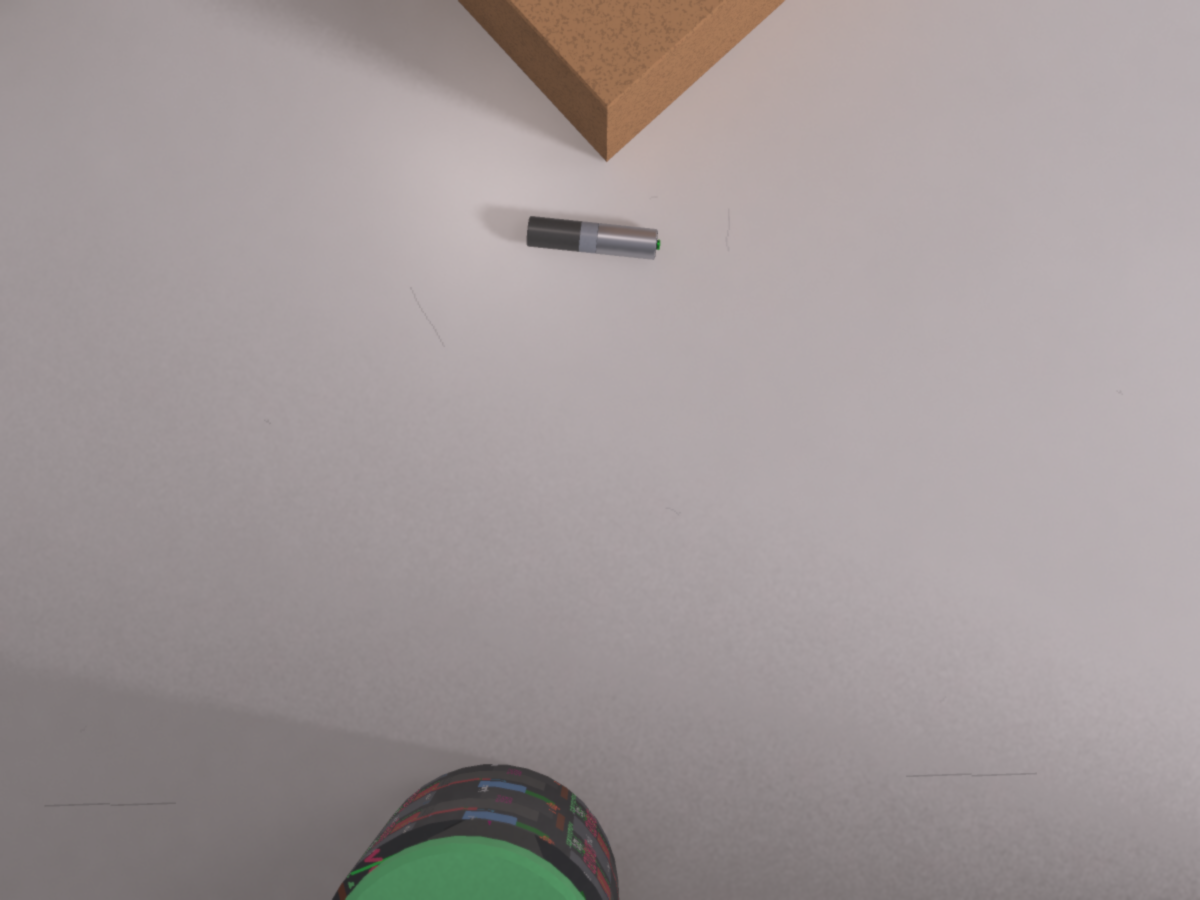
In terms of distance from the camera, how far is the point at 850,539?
609 millimetres

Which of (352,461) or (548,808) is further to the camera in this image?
(352,461)

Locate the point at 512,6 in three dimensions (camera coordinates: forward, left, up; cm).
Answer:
(54.1, 2.6, 13.4)

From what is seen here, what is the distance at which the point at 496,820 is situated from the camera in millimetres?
484

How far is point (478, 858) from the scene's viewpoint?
0.46 meters

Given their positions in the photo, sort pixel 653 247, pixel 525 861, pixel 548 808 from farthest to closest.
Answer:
pixel 653 247 > pixel 548 808 > pixel 525 861

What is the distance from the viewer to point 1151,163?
2.019ft

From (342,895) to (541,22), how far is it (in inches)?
10.27

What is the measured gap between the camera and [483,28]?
2.023ft

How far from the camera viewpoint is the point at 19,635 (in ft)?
1.99

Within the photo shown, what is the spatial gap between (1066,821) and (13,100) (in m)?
0.44

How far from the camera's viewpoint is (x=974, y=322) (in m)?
0.61

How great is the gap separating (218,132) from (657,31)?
168 mm

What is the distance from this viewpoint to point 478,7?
0.59m

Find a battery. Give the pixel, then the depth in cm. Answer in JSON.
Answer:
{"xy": [592, 237], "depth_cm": 60.4}

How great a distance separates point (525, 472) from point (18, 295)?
0.18m

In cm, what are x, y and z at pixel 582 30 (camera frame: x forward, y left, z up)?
(54.0, 0.5, 12.7)

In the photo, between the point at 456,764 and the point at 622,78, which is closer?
the point at 622,78
